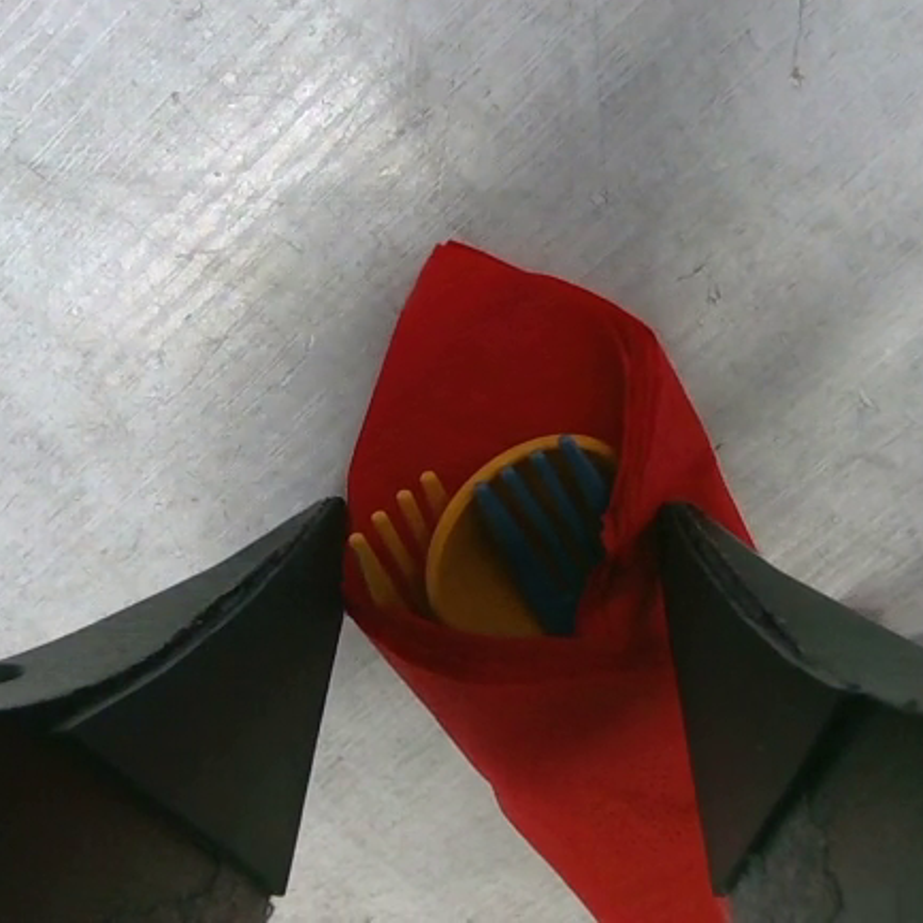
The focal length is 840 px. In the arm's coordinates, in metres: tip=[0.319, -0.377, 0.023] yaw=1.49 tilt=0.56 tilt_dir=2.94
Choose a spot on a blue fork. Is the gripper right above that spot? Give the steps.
Blue fork: at (553, 548)
Where the gripper would land: (508, 517)
Offset right in the image ≈ 0.007 m
Offset up in the image ≈ -0.001 m
Image right, in the arm's axes = (cos(yaw), sin(yaw)) = (cos(1.49), sin(1.49)) = (0.081, 0.997)
Image up, in the arm's axes = (-sin(yaw), cos(yaw)) = (-0.997, 0.081)
Move = offset right × image right + offset up × image up = 0.007 × (0.081, 0.997) + (-0.001) × (-0.997, 0.081) = (0.002, 0.007) m
Target = tip + move = (0.319, -0.377) + (0.002, 0.007) = (0.321, -0.370) m
Length of the move = √(0.002² + 0.007²) = 0.007 m
Lined up (within 0.02 m)? 0.007 < 0.02, so yes
